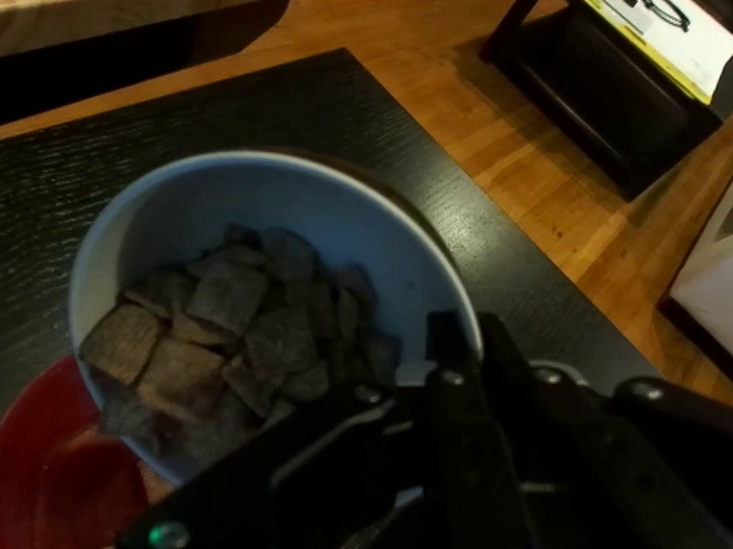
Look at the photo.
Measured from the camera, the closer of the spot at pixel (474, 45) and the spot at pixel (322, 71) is the spot at pixel (322, 71).
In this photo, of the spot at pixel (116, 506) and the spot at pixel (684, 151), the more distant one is the spot at pixel (684, 151).
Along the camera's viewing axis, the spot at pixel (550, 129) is two hundred twenty-eight centimetres out.
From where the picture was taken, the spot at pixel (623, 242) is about two hundred seven centimetres away.
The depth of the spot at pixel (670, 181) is two hundred fifty centimetres.
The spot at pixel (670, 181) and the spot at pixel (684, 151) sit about forty-four centimetres from each other.
